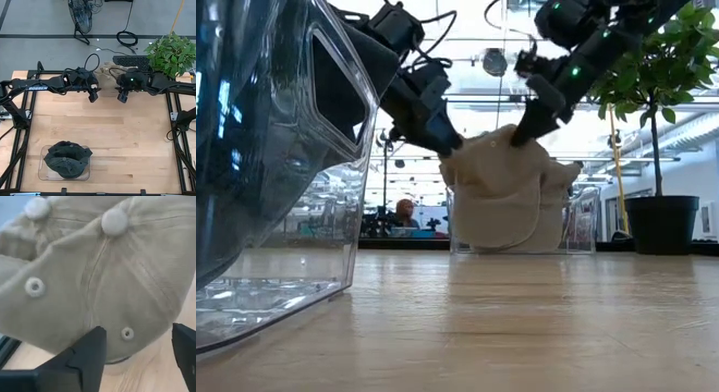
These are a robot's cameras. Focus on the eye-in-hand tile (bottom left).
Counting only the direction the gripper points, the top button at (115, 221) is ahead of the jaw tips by 1.7 centimetres.
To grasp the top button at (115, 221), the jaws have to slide left.
